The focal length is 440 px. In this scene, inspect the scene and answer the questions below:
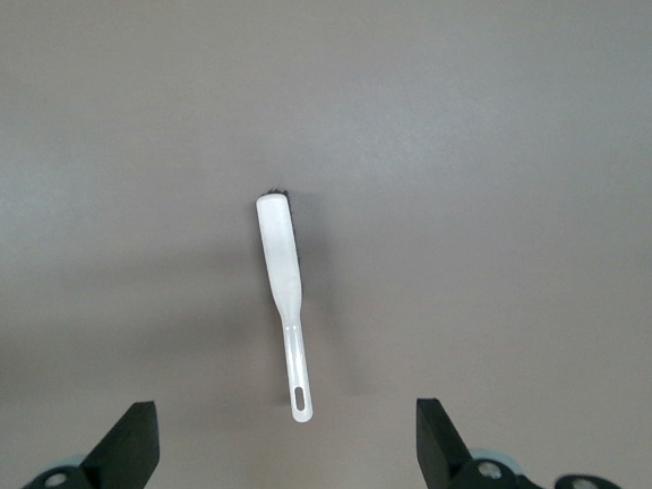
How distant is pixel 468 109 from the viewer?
1.819 feet

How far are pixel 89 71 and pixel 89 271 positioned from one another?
0.258 metres

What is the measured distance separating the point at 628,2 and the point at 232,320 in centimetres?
63.6

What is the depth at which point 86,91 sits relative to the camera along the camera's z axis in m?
0.550

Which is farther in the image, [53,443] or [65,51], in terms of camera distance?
[53,443]

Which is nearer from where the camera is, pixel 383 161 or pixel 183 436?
pixel 383 161

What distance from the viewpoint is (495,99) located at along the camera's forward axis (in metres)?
0.553

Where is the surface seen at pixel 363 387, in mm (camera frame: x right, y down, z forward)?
(52, 197, 602)

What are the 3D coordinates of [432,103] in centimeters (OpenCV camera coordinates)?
(13.4, -17.7, 55.3)

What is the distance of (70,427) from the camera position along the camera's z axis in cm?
60.8

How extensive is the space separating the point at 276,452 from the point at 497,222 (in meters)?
0.438

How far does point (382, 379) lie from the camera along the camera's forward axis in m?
0.601

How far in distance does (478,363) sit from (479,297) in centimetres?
9.3

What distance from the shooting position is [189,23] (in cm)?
54.0

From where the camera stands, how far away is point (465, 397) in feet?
1.984

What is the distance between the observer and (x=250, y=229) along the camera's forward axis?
57.4cm

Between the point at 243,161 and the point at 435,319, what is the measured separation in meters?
0.328

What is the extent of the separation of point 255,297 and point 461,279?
0.902 feet

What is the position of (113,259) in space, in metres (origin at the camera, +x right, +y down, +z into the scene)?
(-0.285, 0.020, 0.579)

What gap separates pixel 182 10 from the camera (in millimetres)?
538

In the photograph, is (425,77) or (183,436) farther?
(183,436)
